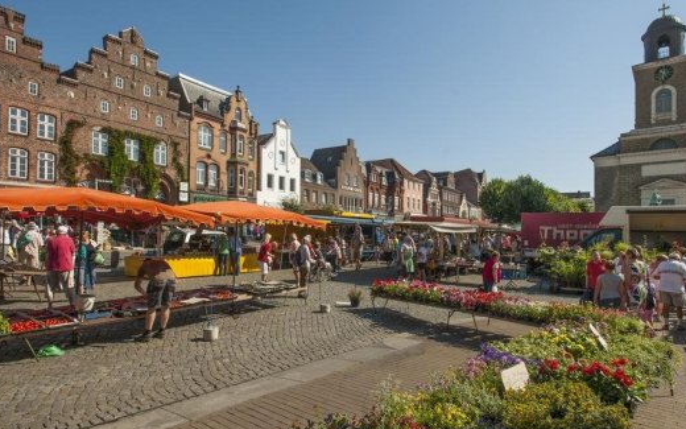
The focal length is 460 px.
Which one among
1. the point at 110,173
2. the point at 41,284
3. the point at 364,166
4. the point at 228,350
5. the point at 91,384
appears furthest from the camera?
the point at 364,166

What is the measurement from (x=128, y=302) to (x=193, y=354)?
8.61 feet

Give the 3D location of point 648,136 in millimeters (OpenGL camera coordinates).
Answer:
(26171, 6666, -38959)

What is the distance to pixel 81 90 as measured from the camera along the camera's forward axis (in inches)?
1267

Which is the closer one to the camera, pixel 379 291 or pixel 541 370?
pixel 541 370

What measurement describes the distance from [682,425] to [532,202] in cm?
5067

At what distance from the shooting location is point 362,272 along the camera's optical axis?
23566mm

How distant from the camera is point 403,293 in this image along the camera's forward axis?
1190 centimetres

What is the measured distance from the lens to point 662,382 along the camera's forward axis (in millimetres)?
7150

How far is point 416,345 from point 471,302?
1.88m

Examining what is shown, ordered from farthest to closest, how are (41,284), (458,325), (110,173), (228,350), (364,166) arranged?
(364,166), (110,173), (41,284), (458,325), (228,350)

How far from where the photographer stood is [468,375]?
189 inches

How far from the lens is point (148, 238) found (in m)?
32.5

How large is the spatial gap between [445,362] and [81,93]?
33.1 meters

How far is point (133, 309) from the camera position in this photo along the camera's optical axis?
937 centimetres

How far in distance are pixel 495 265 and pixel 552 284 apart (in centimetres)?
545

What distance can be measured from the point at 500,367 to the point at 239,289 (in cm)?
870

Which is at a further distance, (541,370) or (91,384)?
(91,384)

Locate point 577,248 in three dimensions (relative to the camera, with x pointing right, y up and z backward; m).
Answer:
(10.04, -1.47, -19.70)

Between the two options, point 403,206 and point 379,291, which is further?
point 403,206

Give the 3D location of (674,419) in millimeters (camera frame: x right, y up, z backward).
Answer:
(4043, -2489, -5634)

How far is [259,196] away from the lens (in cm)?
4667

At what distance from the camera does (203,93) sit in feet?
143
